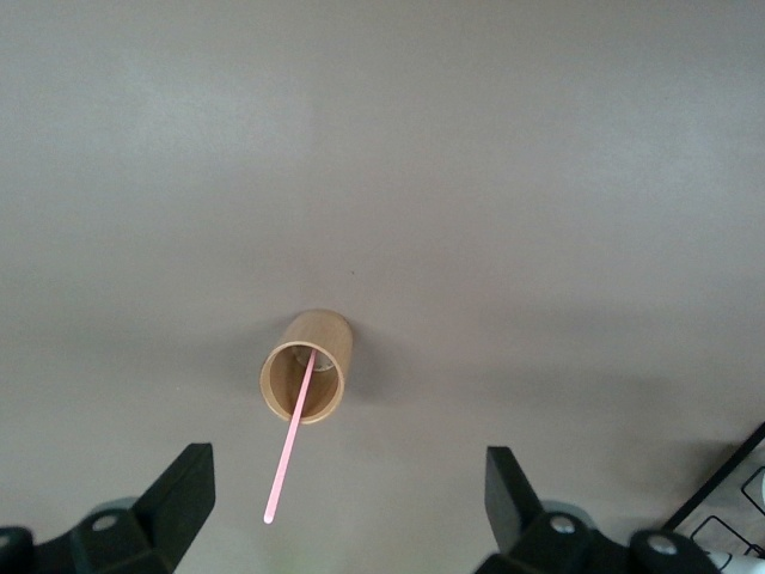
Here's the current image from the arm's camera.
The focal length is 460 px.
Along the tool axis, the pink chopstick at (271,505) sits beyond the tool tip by 19.2 centimeters.
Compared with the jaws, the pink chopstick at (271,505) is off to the left.
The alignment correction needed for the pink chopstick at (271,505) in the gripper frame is 7.8 centimeters to the left and 13.7 centimeters down.
